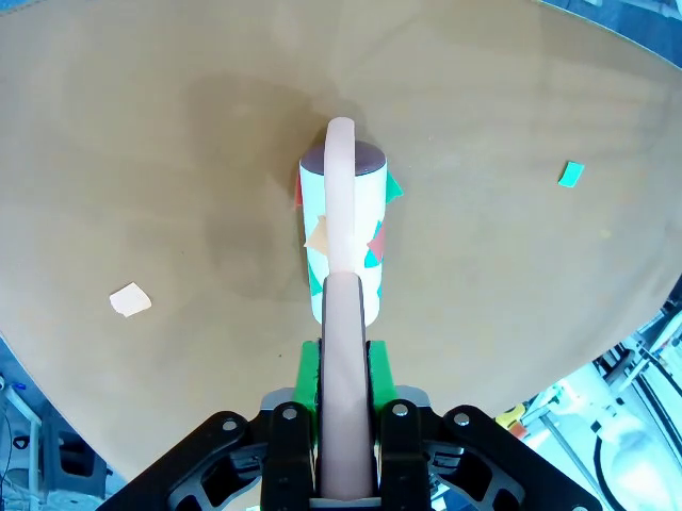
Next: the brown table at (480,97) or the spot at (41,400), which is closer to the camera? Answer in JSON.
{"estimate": "brown table at (480,97)"}
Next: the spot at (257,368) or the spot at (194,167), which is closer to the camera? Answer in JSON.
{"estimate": "spot at (194,167)"}
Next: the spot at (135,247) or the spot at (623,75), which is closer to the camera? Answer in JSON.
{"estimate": "spot at (135,247)"}
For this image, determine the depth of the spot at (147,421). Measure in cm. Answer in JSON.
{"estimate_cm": 27.7}
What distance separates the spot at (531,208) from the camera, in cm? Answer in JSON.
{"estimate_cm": 29.2}
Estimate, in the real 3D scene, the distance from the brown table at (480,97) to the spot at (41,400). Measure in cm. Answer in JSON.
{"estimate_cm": 188.5}
